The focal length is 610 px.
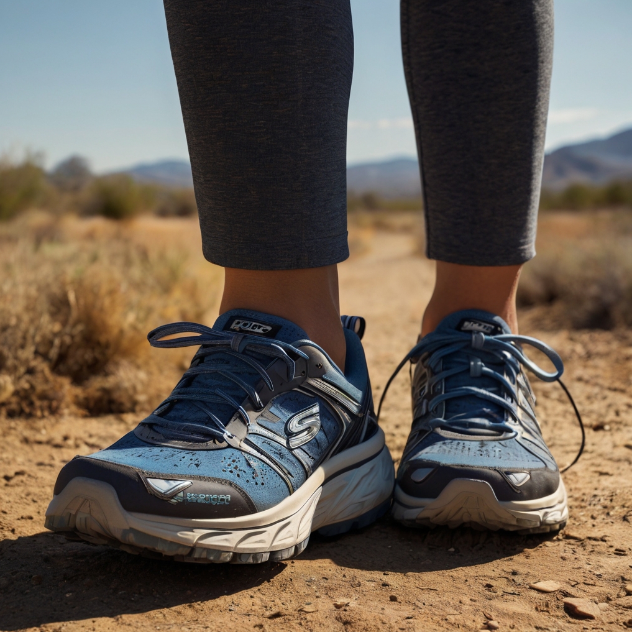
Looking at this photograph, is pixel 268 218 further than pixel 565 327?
No

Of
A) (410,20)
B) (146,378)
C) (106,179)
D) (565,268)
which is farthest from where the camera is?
(106,179)

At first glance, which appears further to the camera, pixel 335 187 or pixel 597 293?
pixel 597 293

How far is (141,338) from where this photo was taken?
262 centimetres

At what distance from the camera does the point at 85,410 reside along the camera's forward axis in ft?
7.36

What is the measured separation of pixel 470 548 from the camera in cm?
121

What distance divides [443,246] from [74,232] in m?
10.2

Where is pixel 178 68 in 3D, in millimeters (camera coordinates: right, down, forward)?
(-269, -485, 1201)

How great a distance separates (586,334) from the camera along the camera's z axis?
11.9ft

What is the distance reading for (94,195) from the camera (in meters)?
16.3

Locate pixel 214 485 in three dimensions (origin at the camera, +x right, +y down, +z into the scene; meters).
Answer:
(-0.17, 0.29, 1.04)

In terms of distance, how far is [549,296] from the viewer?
5.27 metres

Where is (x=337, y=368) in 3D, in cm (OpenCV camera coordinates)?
(4, 11, 127)

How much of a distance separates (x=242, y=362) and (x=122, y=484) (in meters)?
0.33

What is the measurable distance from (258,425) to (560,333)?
317cm

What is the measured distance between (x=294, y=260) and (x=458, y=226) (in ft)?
1.68

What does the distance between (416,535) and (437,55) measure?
3.57 ft

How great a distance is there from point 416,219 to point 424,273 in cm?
2823

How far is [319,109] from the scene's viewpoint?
1.17 meters

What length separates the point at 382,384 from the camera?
8.16 ft

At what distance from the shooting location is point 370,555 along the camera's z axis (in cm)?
119

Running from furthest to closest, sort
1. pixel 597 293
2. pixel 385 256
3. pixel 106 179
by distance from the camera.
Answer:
1. pixel 106 179
2. pixel 385 256
3. pixel 597 293

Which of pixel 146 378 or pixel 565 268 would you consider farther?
pixel 565 268
